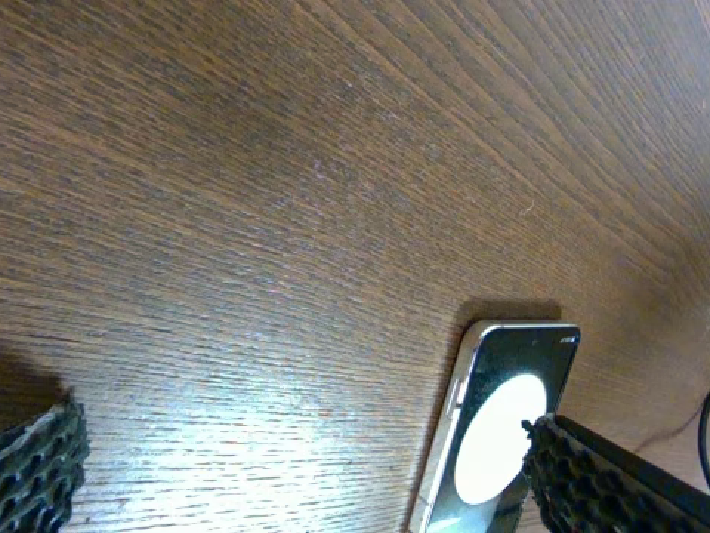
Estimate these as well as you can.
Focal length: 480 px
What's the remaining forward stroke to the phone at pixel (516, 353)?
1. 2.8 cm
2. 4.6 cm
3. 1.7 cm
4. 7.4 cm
4
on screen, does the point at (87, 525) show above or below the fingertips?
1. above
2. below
2
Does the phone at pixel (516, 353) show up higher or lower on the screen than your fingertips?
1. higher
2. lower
1
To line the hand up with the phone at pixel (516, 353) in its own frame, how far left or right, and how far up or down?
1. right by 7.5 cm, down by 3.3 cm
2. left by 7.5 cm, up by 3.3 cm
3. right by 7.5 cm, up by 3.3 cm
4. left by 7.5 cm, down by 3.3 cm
1
